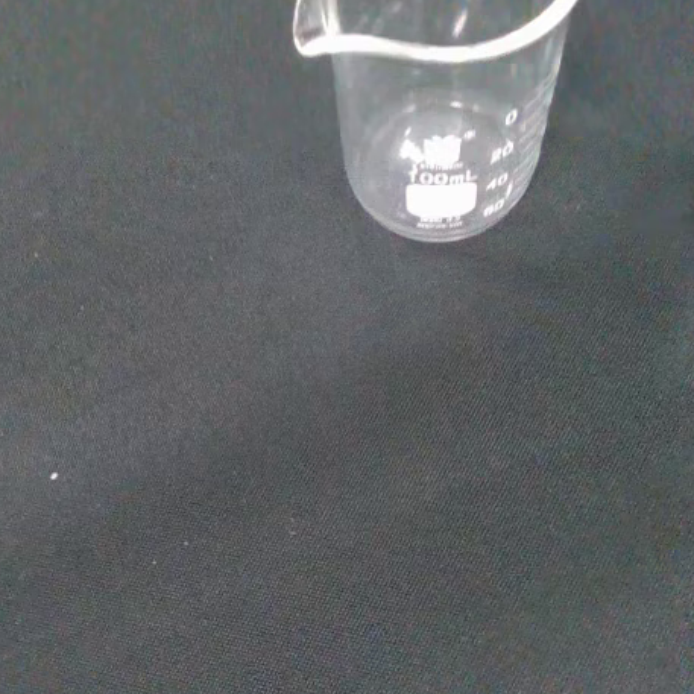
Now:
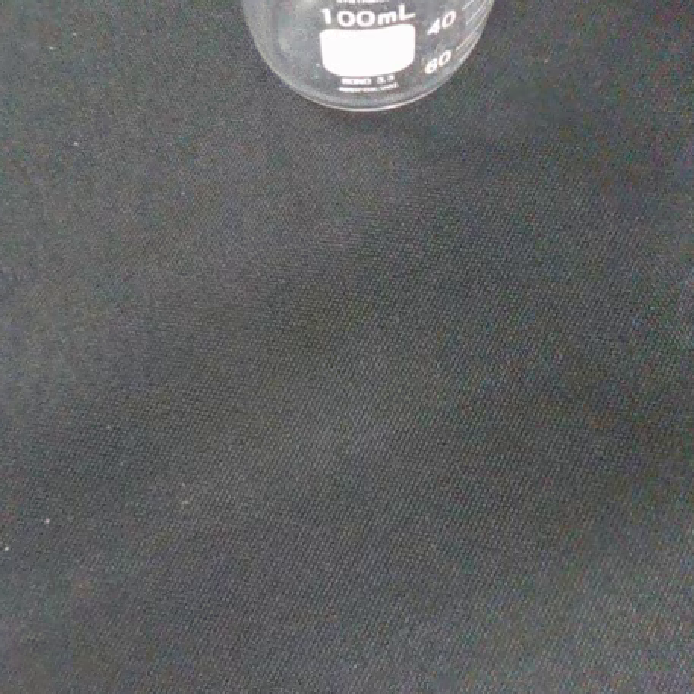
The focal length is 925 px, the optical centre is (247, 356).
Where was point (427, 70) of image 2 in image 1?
[485, 213]
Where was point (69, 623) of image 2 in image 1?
[202, 623]
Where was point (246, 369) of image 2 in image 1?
[342, 432]
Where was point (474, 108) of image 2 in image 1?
[520, 241]
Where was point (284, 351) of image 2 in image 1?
[372, 419]
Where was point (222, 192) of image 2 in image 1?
[324, 297]
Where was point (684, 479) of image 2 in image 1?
[685, 528]
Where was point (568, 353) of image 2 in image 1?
[594, 428]
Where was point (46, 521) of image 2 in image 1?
[185, 543]
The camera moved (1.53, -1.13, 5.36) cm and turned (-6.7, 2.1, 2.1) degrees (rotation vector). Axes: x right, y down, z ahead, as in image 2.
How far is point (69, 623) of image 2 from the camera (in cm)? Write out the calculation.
Match in image 1: (202, 623)
Lens distortion: small
With the camera's turn undone = (202, 623) rotated by (6.7, -2.1, -2.1) degrees = (177, 512)
Shift in y = 512 - 623 = -111 px
Pixels from centre = 512 - 356 = 156 px
Depth = (focal length · move down - pixels from centre · move ahead) / shift = (925 · (-1.13) - 156 · 5.36) / (-111) = (-1045.25 - 836.16) / (-111) = -1881.41 / (-111) = 16.9 cm
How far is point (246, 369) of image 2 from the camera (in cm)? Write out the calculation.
Match in image 1: (342, 432)
Lens distortion: small
With the camera's turn undone = (342, 432) rotated by (6.7, -2.1, -2.1) degrees = (308, 321)
Shift in x = 308 - 246 = 62 px
Pixels from centre = 308 - 247 = 61 px
Depth = (focal length · move right - pixels from centre · move ahead) / shift = (925 · 1.53 - 61 · 5.36) / 62 = (1415.25 - 326.96) / 62 = 1088.29 / 62 = 17.6 cm
